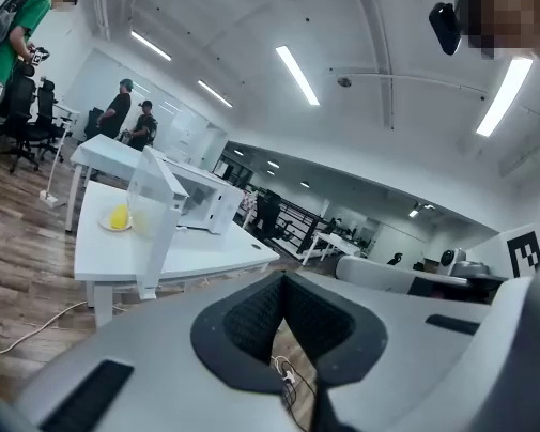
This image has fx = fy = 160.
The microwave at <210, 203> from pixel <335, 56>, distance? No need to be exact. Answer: From the microwave at <210, 203> to pixel <335, 56> it is 3.2 m.
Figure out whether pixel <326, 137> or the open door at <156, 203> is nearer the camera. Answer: Weighing the open door at <156, 203> against pixel <326, 137> for camera distance, the nearer is the open door at <156, 203>.
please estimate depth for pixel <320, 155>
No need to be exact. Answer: In this image, the depth of pixel <320, 155> is roughly 3.5 m.
